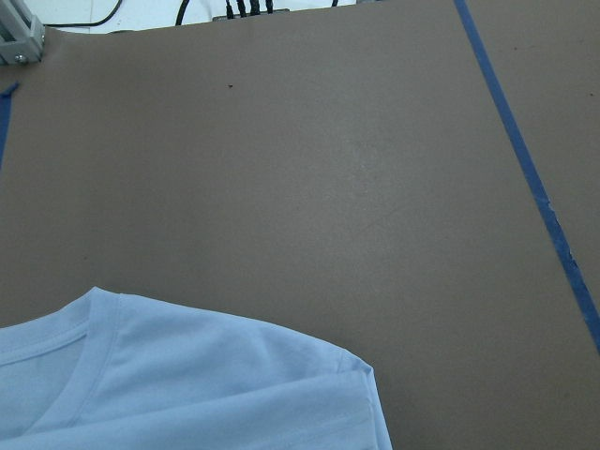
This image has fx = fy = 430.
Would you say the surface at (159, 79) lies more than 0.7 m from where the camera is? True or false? False.
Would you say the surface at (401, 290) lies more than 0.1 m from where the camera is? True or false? True.
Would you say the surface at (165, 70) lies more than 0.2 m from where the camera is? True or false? True.
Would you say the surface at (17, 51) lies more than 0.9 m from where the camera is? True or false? False.
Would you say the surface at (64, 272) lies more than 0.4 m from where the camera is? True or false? False.
